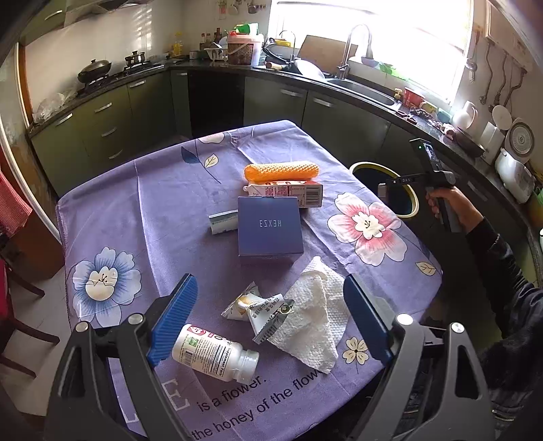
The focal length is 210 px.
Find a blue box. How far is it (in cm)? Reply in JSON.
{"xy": [268, 221], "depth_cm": 25.0}
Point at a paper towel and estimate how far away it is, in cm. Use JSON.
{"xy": [310, 334], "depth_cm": 21.4}
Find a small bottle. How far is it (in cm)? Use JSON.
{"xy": [200, 349], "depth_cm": 16.4}
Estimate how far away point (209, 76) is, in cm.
108.4
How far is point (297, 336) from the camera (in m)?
0.210
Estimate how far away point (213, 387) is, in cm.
17.1
